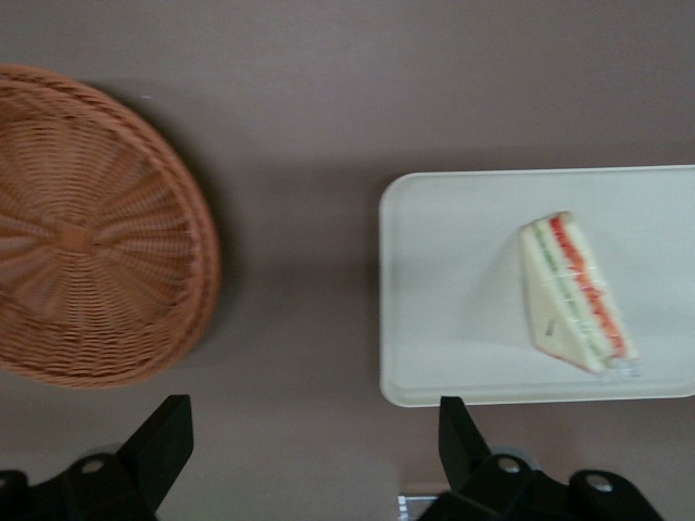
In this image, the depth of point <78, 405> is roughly 492 mm.
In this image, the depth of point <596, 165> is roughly 396 mm.
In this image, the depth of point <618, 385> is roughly 483 mm.
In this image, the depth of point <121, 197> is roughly 389 mm.
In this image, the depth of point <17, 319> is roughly 426 mm.
